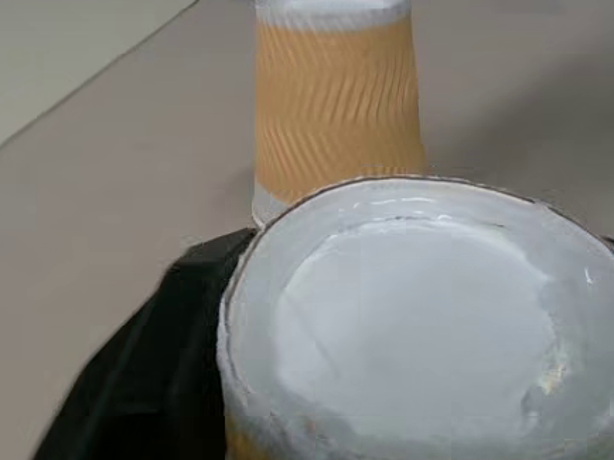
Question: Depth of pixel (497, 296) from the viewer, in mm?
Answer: 66

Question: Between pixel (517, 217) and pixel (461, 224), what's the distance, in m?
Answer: 0.007

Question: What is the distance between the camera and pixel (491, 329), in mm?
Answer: 63

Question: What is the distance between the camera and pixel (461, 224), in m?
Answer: 0.074

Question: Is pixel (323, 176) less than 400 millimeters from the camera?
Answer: Yes.

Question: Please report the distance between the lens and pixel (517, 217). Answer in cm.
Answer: 7.3

